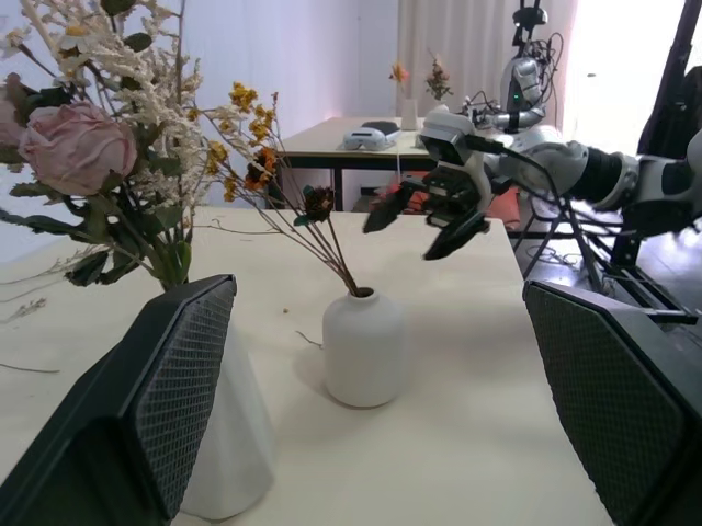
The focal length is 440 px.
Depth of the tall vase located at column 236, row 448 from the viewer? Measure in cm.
26.6 centimetres
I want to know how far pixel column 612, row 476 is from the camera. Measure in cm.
6.9 centimetres
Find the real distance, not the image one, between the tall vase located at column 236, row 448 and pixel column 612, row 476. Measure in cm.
24.1 centimetres
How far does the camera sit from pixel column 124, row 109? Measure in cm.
20.0 centimetres
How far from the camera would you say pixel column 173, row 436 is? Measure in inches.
2.7 inches
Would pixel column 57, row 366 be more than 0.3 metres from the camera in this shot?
yes
